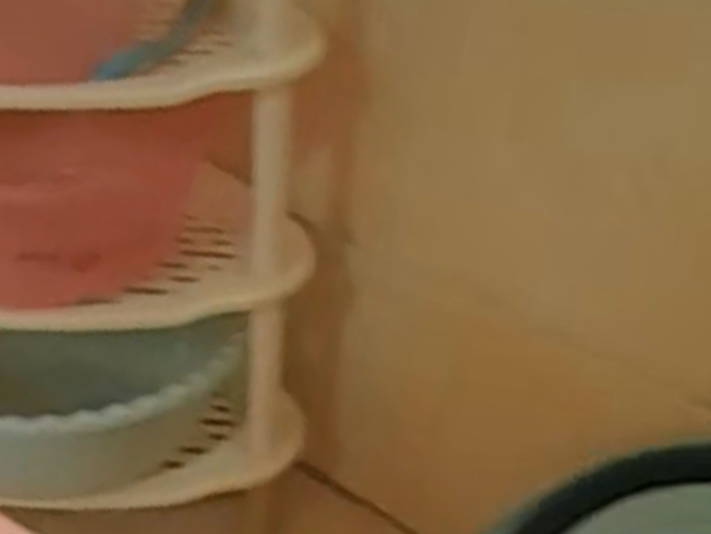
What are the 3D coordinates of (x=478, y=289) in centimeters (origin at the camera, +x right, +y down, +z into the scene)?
(10.6, 1.9, 103.4)

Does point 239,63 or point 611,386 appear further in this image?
point 611,386

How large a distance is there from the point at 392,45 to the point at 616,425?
1.191 ft

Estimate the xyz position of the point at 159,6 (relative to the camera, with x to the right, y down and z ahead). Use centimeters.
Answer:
(-16.9, -22.5, 100.2)

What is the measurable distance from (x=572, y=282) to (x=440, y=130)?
16.3cm

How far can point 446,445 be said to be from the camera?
111.9 cm

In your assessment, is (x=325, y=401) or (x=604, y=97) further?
(x=325, y=401)

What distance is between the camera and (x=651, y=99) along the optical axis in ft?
2.634

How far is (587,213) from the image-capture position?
0.923 m

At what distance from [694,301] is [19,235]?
50.6cm

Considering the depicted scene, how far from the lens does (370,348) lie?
1147 millimetres

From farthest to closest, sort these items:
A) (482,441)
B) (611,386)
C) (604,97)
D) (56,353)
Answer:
(56,353) > (482,441) > (611,386) > (604,97)

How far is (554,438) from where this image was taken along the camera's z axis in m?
1.041

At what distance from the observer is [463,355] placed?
1074 mm

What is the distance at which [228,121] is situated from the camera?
1.073 metres

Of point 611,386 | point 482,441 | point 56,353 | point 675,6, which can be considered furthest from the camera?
point 56,353

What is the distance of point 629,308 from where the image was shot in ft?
3.115

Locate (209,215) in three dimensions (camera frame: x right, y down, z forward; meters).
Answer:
(-0.134, -0.047, 1.068)

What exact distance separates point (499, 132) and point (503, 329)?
19.5cm

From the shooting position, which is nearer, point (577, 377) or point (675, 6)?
point (675, 6)

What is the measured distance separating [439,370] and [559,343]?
0.138 metres

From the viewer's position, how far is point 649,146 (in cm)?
84.1

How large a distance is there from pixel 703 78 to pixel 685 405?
0.291 metres
